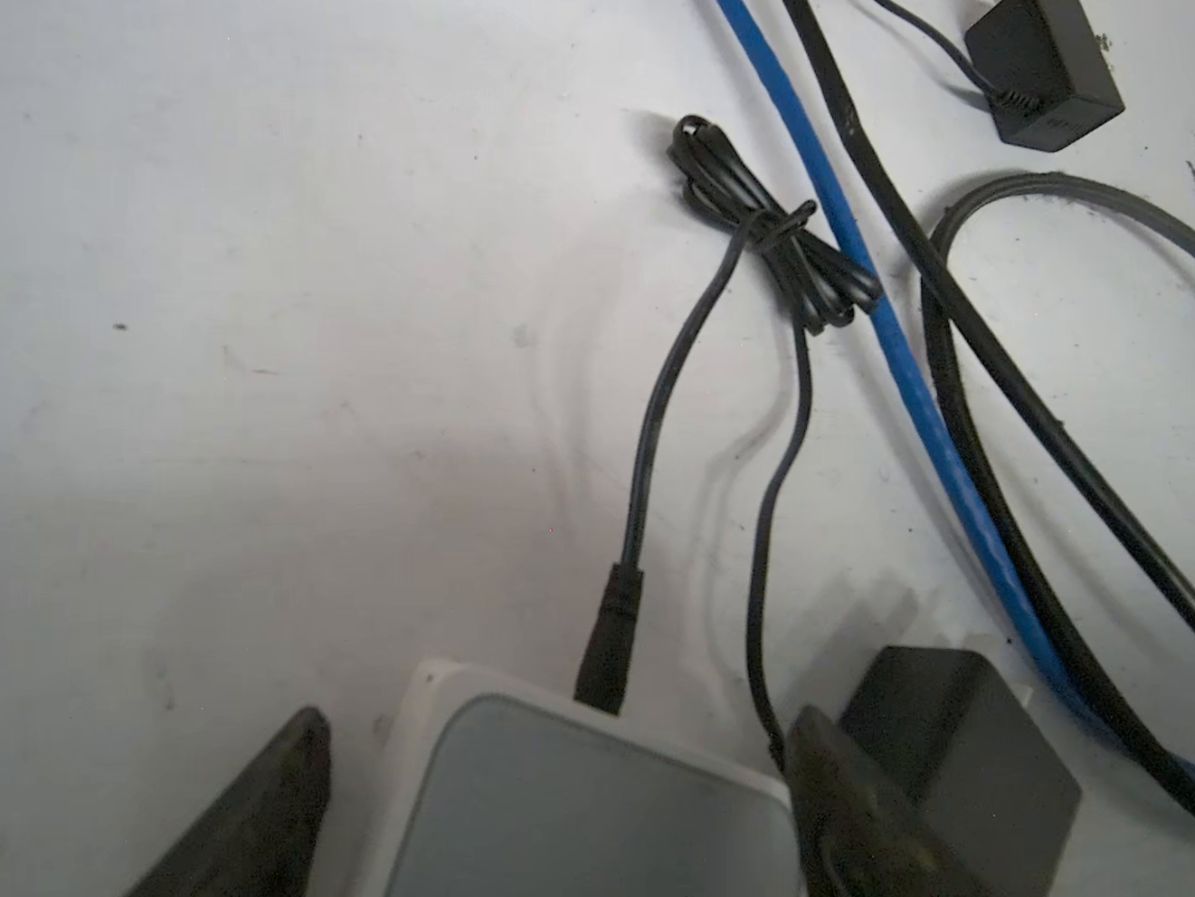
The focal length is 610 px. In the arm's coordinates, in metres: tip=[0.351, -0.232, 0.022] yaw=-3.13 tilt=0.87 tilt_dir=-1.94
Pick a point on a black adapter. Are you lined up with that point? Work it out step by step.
Black adapter: pixel (953, 731)
Going straight down, the gripper lands at: (551, 739)
Error right in the image ≈ 0.081 m
Error up in the image ≈ -0.004 m
Image right, in the arm's axes = (cos(yaw), sin(yaw)) = (cos(-3.13), sin(-3.13)) = (-1.000, -0.012)
Image up, in the arm's axes = (-sin(yaw), cos(yaw)) = (0.012, -1.000)
Move = error right × image right + error up × image up = 0.081 × (-1.000, -0.012) + (-0.004) × (0.012, -1.000) = (-0.081, 0.003) m
Target = tip + move = (0.351, -0.232) + (-0.081, 0.003) = (0.270, -0.229) m
Distance to move = √((-0.081)² + 0.003²) = 0.081 m
Lined up (within 0.02 m)? 0.081 ≥ 0.02, so no
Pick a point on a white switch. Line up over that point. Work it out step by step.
White switch: pixel (586, 826)
Going straight down, the gripper lands at: (551, 739)
Error right in the image ≈ 0.001 m
Error up in the image ≈ -0.009 m
Image right, in the arm's axes = (cos(yaw), sin(yaw)) = (cos(-3.13), sin(-3.13)) = (-1.000, -0.012)
Image up, in the arm's axes = (-sin(yaw), cos(yaw)) = (0.012, -1.000)
Move = error right × image right + error up × image up = 0.001 × (-1.000, -0.012) + (-0.009) × (0.012, -1.000) = (-0.001, 0.009) m
Target = tip + move = (0.351, -0.232) + (-0.001, 0.009) = (0.350, -0.223) m
Distance to move = √((-0.001)² + 0.009²) = 0.009 m
Lined up already (within 0.02 m)? 0.009 < 0.02, so yes
